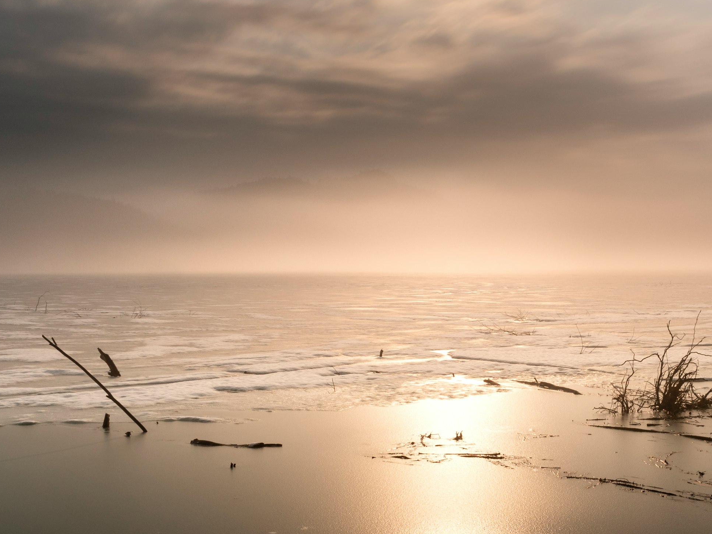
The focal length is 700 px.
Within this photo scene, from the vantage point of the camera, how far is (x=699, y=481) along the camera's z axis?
5.56m

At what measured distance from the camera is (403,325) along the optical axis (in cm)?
2404

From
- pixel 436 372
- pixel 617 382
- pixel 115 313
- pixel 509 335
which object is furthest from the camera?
pixel 115 313

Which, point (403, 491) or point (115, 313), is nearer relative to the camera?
point (403, 491)

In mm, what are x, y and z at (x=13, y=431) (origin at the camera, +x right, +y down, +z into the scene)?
(-3995, 1996, 8939)

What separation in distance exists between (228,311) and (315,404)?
991 inches

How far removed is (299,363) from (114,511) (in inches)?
349

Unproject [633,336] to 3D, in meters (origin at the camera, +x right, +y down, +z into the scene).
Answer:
(7.76, 1.96, 18.50)

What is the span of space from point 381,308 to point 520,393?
2424cm

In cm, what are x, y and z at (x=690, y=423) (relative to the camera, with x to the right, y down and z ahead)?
(405, 190, 784)

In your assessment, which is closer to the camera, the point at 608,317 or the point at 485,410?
the point at 485,410

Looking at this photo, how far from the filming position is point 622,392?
9.22 m

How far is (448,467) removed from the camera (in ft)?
21.2

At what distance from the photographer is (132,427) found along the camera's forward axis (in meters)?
8.93

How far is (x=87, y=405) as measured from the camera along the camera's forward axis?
413 inches

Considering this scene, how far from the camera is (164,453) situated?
7577 mm

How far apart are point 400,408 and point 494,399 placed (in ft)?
4.71

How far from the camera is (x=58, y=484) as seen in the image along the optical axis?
259 inches

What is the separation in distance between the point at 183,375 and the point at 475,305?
25483 millimetres

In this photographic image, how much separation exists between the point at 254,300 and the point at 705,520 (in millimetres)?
42796

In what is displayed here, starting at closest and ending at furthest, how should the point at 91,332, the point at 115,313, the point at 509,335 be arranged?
1. the point at 509,335
2. the point at 91,332
3. the point at 115,313

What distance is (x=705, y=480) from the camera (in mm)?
5572
